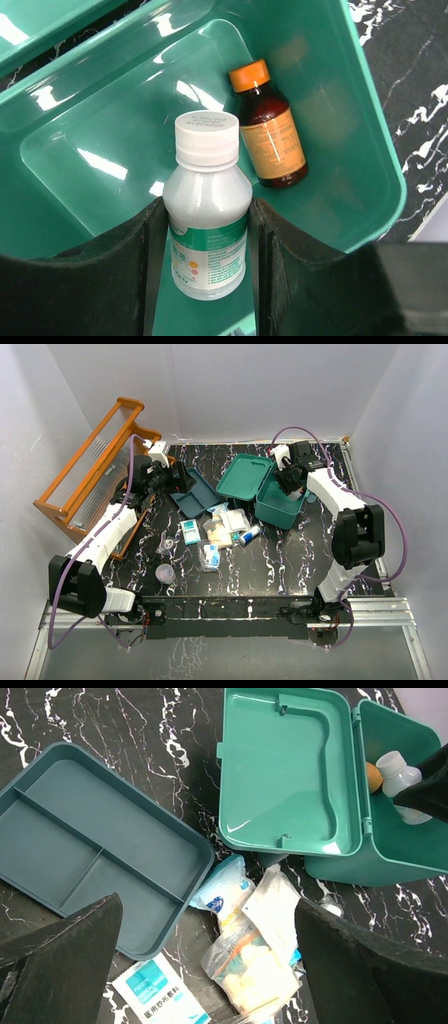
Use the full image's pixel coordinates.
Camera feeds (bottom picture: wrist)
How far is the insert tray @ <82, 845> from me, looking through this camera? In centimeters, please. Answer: 32.7 centimeters
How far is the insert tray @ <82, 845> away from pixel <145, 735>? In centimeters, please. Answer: 16.8 centimeters
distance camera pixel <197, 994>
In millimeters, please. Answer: 339 millimeters
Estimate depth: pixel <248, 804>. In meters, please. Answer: 0.344 meters
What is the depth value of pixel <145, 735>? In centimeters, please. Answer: 39.8 centimeters
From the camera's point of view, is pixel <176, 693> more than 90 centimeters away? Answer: no
